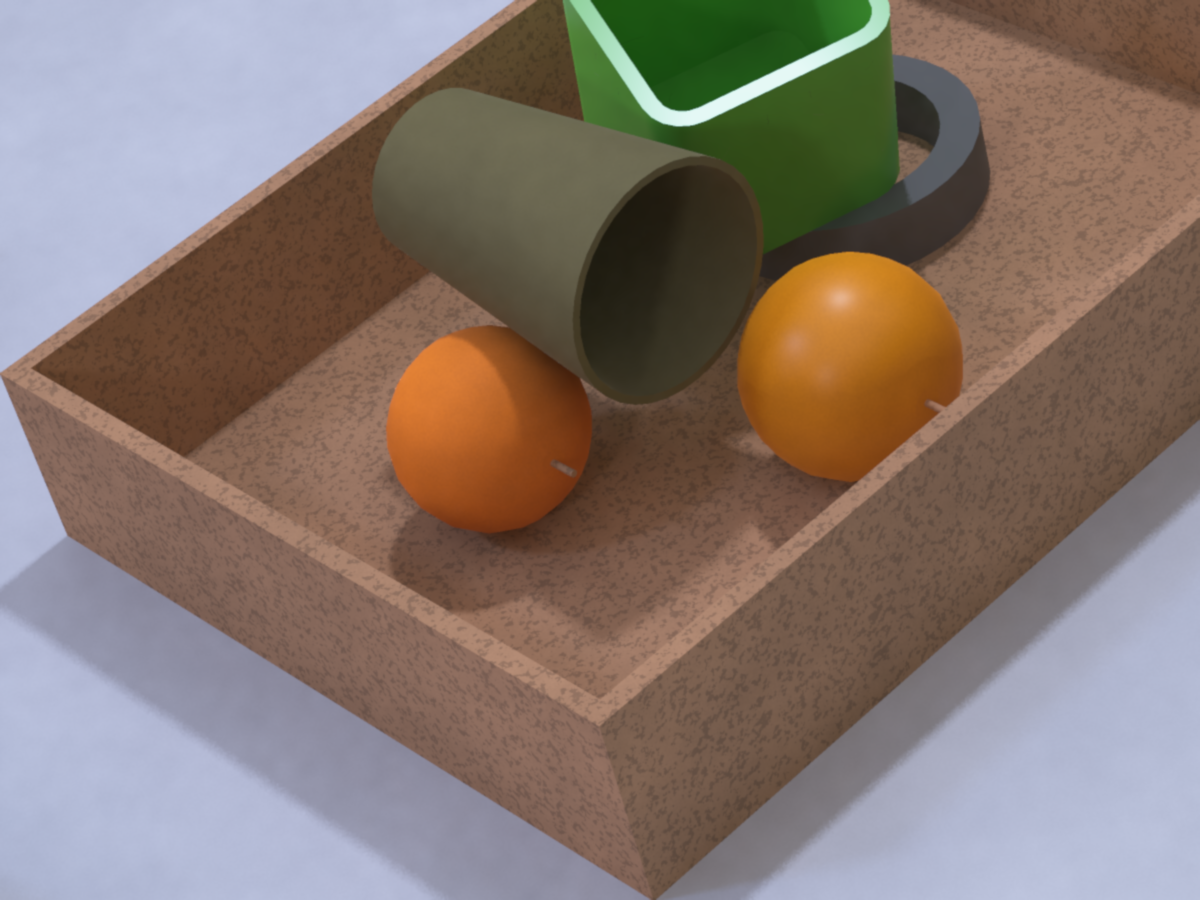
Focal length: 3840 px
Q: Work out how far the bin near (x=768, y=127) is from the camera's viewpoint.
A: The z-distance from the camera to the bin near (x=768, y=127) is 1.28 m.
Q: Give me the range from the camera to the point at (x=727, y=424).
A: The camera sees the point at (x=727, y=424) at a depth of 1.31 m.
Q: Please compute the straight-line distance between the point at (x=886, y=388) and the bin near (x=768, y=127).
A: The straight-line distance between the point at (x=886, y=388) and the bin near (x=768, y=127) is 0.11 m.
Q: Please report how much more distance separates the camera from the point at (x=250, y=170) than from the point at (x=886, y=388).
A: The distance from the camera to the point at (x=250, y=170) minus the distance to the point at (x=886, y=388) comes out to 0.27 m.
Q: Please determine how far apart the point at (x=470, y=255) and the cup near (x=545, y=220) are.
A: Straight-line distance, the point at (x=470, y=255) to the cup near (x=545, y=220): 0.04 m.
